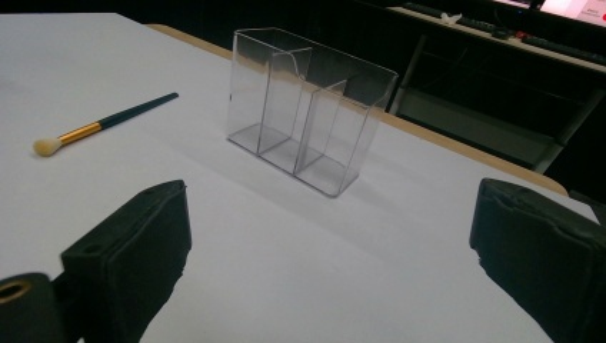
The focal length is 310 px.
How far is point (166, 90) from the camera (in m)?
0.367
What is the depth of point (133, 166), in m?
0.244
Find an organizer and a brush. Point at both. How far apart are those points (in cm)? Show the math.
Organizer: pixel (310, 95), depth ≈ 23.3 cm
Brush: pixel (47, 146), depth ≈ 22.9 cm
Gap in the image plane ≈ 19.9 cm
Depth gap = 23.3 - 22.9 = 0.4 cm
Straight-line distance = √(gap in the image plane² + depth gap²) = √(19.9² + 0.4²) = 19.9 cm
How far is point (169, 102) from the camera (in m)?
0.344
